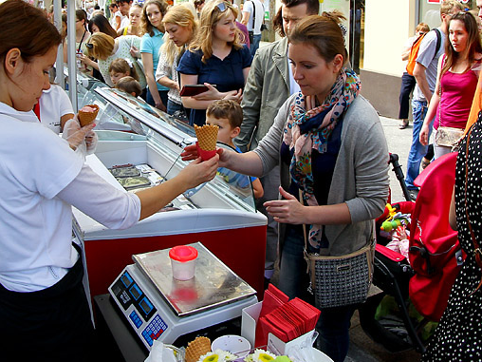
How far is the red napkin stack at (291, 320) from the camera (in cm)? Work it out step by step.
Edge pixels: (259, 315), (319, 315)
True span ≈ 19.0 cm
Apparent span = 319 − 259 = 60 px
Focal length ≈ 570 px
Distance = focal length × true span ÷ apparent span = 570 × 19.0 ÷ 60 = 180.5 cm
